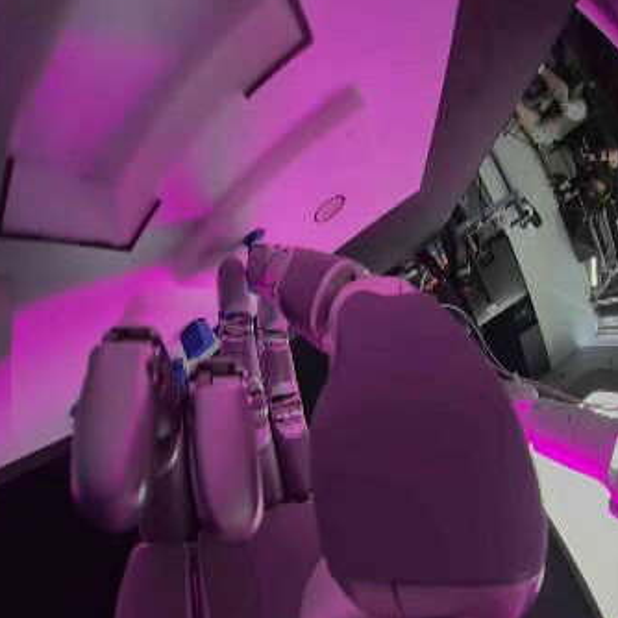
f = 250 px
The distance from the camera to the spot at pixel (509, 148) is 1916 millimetres.
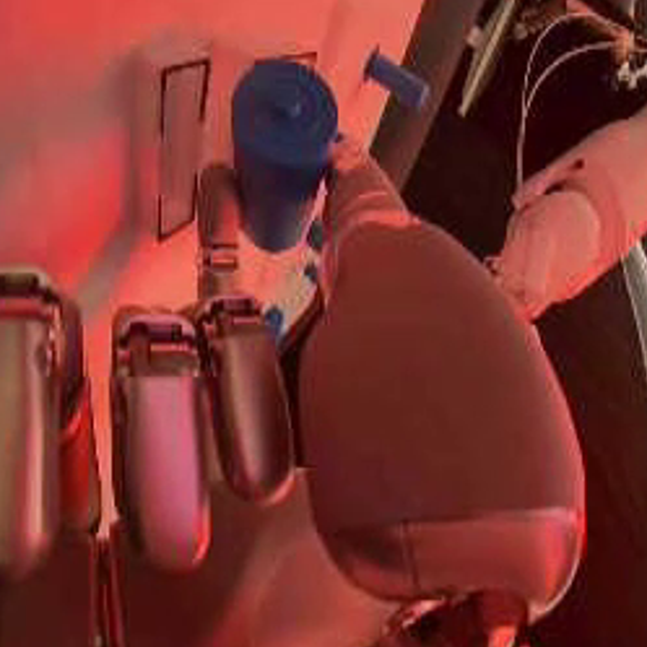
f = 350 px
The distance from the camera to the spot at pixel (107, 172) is 95 millimetres.
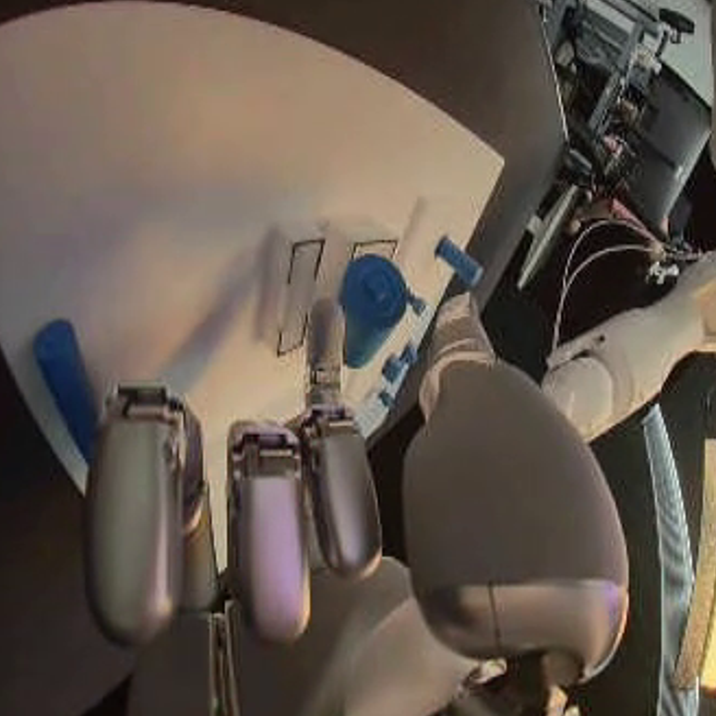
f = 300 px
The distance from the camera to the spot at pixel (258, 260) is 129 millimetres.
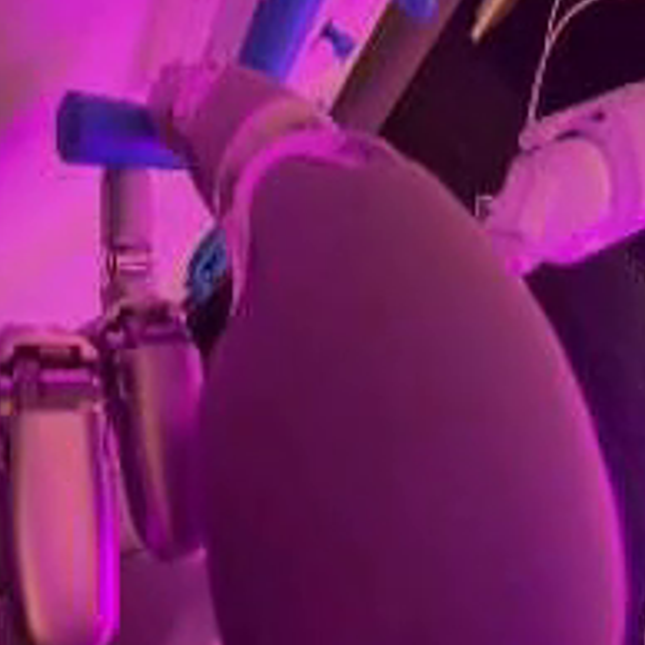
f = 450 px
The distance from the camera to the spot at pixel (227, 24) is 154 millimetres.
